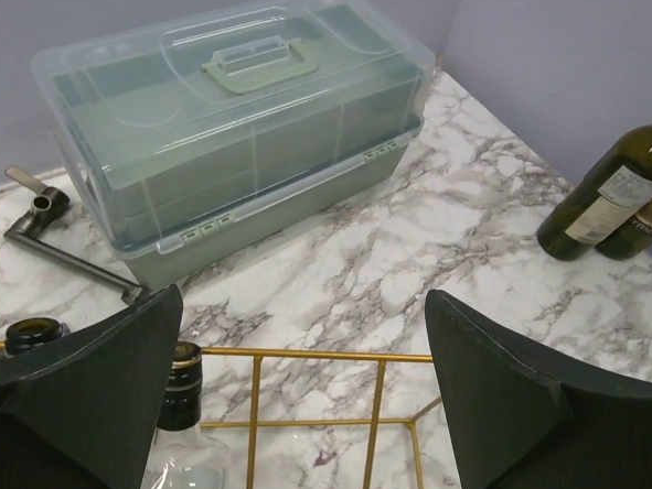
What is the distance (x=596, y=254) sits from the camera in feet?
2.128

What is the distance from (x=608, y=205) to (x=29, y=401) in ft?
2.007

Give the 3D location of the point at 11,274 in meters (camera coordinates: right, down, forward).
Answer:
(-0.374, 0.036, 0.505)

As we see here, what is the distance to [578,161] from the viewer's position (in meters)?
0.750

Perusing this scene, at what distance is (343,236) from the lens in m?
0.604

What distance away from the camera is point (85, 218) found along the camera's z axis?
1.843 feet

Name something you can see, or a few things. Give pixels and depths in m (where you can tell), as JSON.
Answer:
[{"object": "rack", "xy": [319, 355]}, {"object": "loose bottles", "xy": [600, 202], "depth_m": 0.534}, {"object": "clear bottle", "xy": [178, 400]}, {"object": "box", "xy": [242, 119], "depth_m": 0.405}]

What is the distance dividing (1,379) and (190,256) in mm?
431

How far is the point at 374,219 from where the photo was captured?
62.7cm

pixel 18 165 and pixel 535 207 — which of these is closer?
pixel 18 165

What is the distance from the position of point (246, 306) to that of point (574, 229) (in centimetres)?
44.6

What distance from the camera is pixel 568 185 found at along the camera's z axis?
72.6cm

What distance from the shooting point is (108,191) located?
0.367m

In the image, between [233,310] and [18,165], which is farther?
[18,165]

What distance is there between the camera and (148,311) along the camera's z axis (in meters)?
0.121

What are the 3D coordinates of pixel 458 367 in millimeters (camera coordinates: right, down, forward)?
(35, 33, 116)

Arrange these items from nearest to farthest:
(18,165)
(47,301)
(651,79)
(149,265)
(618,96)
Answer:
(149,265)
(47,301)
(18,165)
(651,79)
(618,96)

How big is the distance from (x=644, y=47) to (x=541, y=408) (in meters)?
0.744
